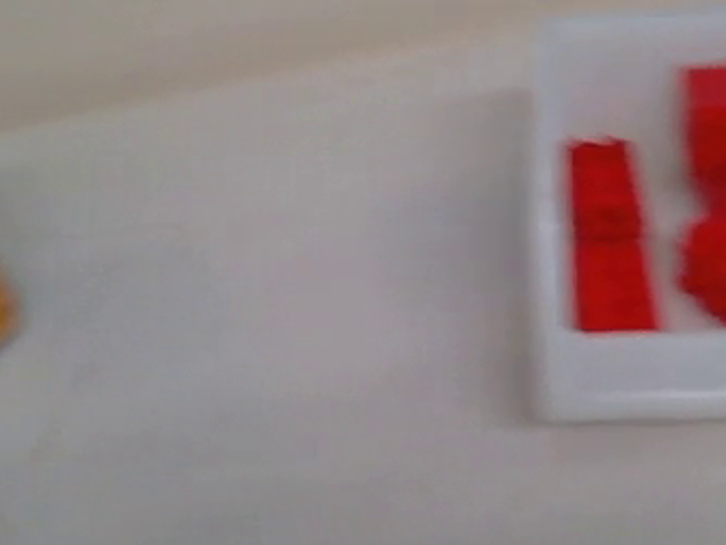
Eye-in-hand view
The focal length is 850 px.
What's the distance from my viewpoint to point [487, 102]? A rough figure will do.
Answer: Around 48 cm.
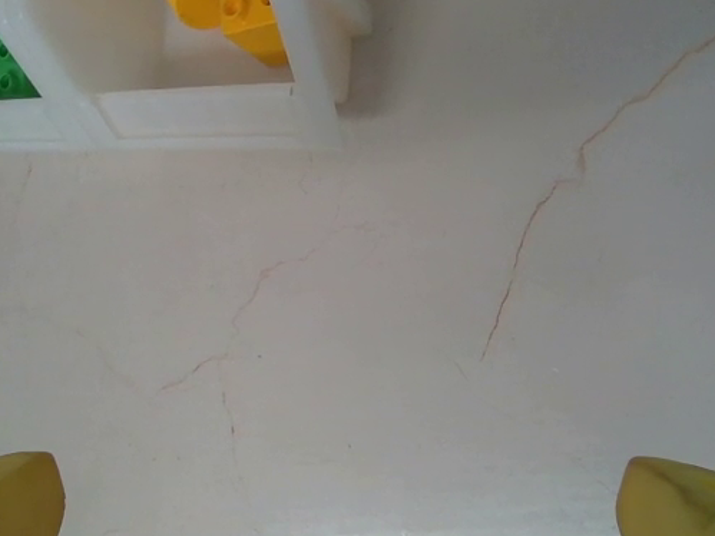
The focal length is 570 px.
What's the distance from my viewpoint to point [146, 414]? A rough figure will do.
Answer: Around 28 cm.
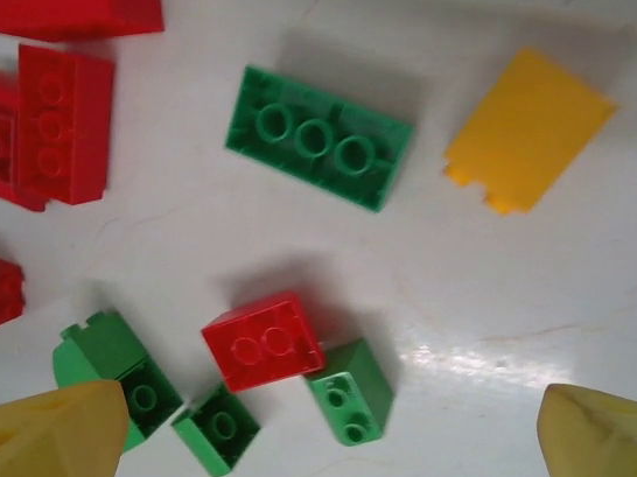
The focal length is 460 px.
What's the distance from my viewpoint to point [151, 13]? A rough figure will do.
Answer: Around 19 cm.
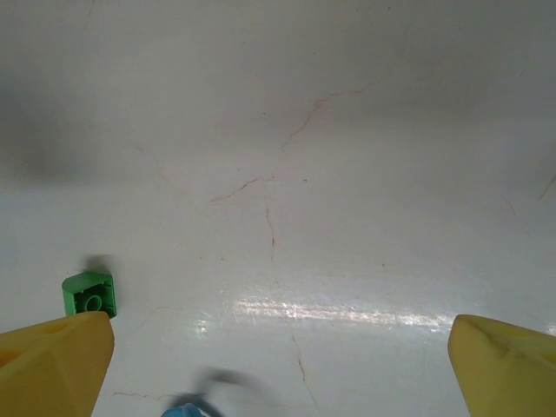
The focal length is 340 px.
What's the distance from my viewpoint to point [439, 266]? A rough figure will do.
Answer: Around 16 cm.
